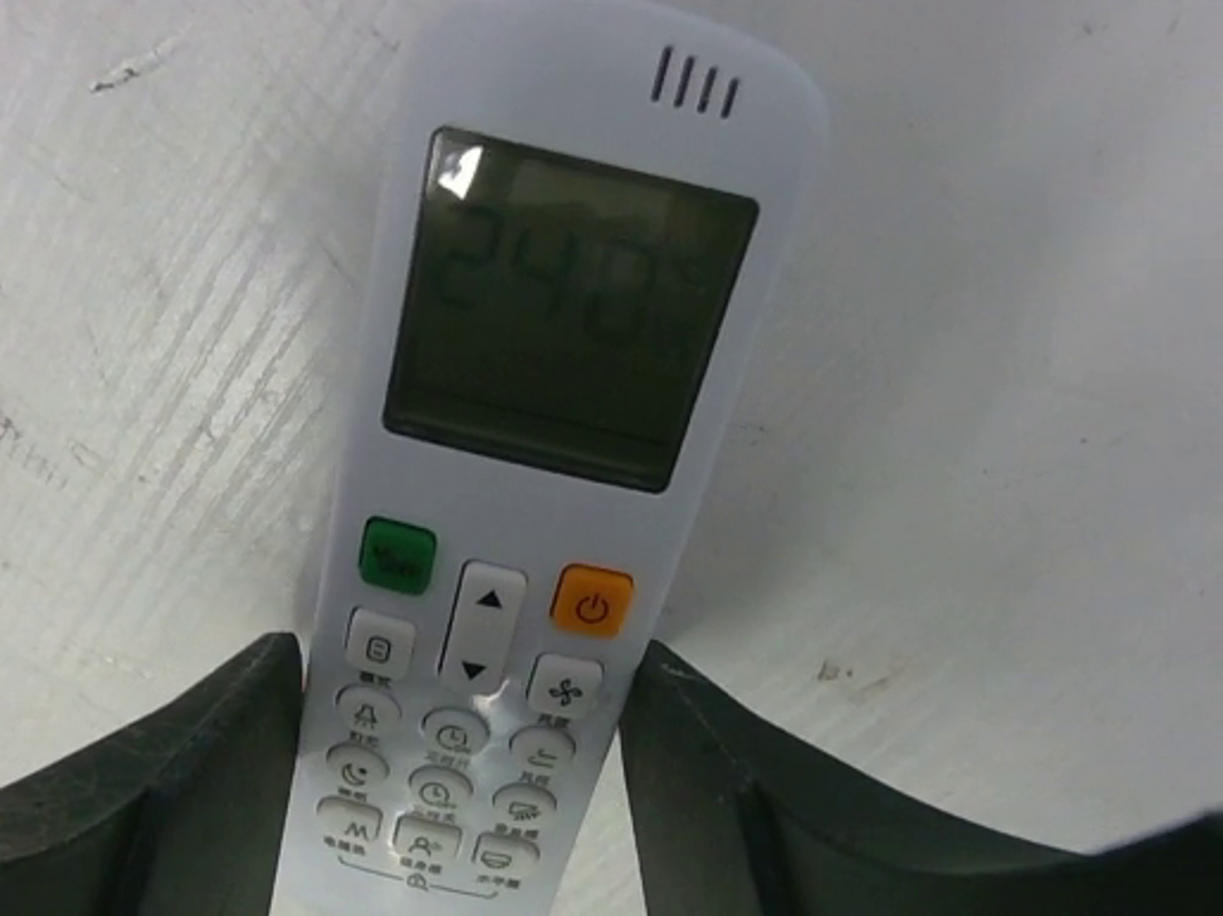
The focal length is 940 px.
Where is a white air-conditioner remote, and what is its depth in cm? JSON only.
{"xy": [550, 398], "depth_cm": 11.3}
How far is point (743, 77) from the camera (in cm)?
9.8
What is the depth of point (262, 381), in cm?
13.5
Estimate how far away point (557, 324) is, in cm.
10.9
